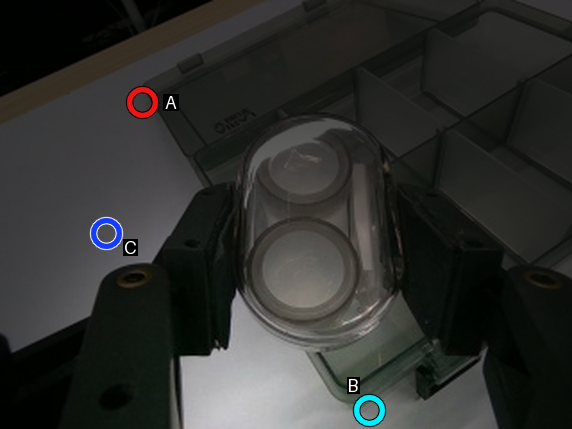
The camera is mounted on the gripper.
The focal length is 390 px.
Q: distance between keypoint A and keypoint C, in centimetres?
~12.1 centimetres
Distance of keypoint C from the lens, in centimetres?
~22.4 centimetres
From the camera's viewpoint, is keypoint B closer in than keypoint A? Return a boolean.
true
